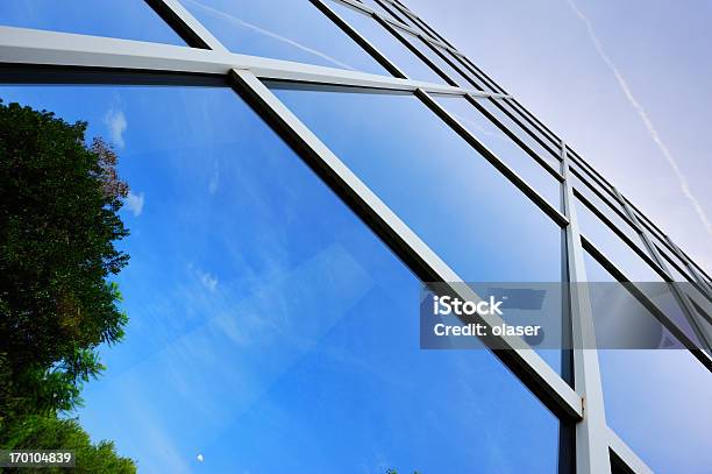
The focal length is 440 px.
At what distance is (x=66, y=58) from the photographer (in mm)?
1329

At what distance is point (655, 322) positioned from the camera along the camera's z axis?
12.5ft

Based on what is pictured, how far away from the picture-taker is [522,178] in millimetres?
4211

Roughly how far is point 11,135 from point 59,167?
164mm

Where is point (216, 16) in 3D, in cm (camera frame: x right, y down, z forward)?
(-79, -125, 251)

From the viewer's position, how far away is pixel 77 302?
1.60m

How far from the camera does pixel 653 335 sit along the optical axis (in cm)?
350

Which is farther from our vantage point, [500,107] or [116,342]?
[500,107]

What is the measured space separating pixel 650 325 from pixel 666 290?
5.97 ft

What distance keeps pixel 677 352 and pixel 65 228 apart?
4288 mm

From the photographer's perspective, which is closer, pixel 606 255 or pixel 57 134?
pixel 57 134

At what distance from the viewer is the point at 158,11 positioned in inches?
83.4

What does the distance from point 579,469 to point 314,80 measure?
225cm

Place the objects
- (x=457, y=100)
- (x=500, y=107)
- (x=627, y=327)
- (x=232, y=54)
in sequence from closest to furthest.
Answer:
(x=232, y=54) → (x=627, y=327) → (x=457, y=100) → (x=500, y=107)

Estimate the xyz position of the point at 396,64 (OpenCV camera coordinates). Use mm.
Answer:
(430, -1845, 4730)

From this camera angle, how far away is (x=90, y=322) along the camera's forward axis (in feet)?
4.71

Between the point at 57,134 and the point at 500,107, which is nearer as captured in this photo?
the point at 57,134

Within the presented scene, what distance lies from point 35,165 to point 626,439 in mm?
2424

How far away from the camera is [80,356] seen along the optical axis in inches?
59.1

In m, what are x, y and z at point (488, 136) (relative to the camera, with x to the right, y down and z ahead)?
(1.47, -1.11, 4.91)

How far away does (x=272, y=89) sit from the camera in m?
2.11

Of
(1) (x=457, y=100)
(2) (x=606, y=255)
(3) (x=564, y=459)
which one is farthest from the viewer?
(1) (x=457, y=100)

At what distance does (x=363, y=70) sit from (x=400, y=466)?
3.09 meters
